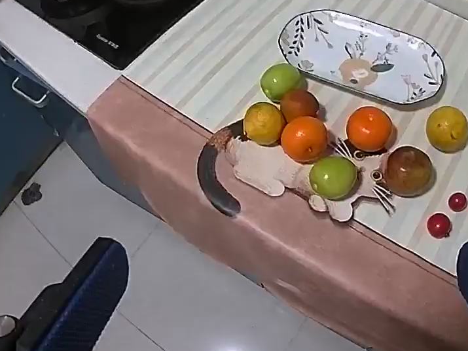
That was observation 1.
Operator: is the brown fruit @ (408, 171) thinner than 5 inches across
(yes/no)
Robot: yes
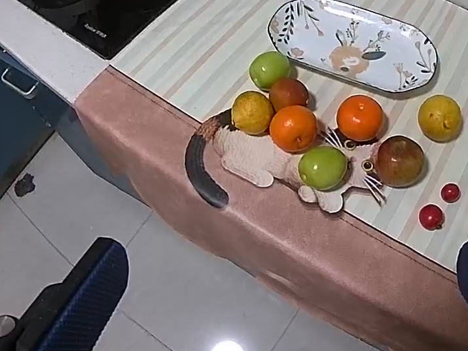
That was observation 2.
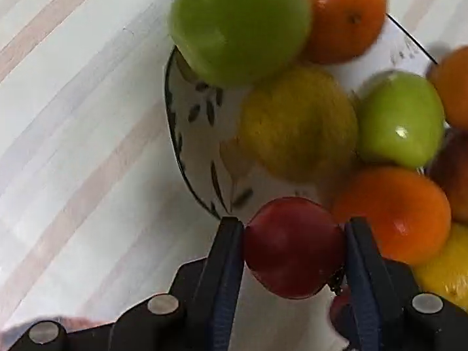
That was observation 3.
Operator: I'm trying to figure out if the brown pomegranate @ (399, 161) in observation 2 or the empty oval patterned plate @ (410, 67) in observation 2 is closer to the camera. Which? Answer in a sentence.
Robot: Measured from the camera, the closer of the brown pomegranate @ (399, 161) in observation 2 and the empty oval patterned plate @ (410, 67) in observation 2 is the brown pomegranate.
